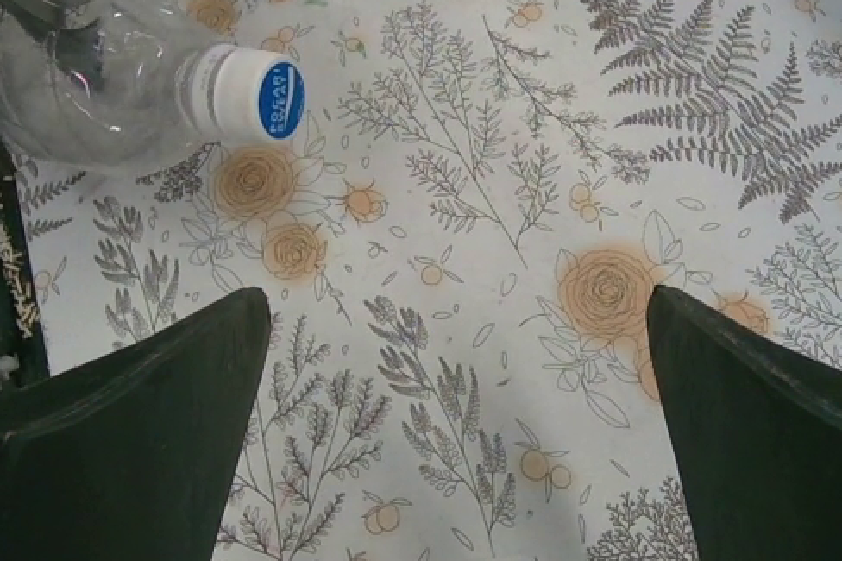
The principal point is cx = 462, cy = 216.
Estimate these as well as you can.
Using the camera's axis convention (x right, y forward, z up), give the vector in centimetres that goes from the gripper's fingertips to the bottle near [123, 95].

(-10.5, 6.2, 5.7)

